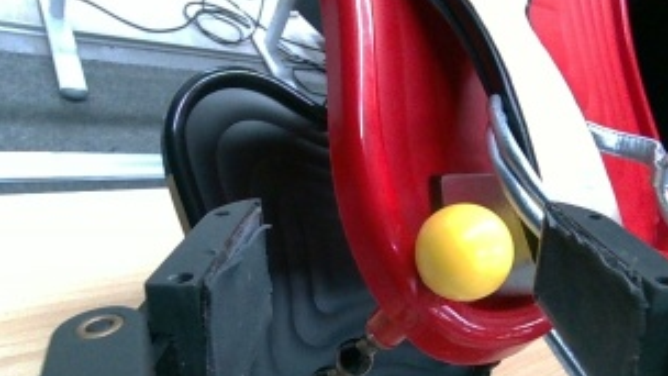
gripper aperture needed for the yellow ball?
~0.030 m
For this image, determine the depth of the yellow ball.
~0.146 m
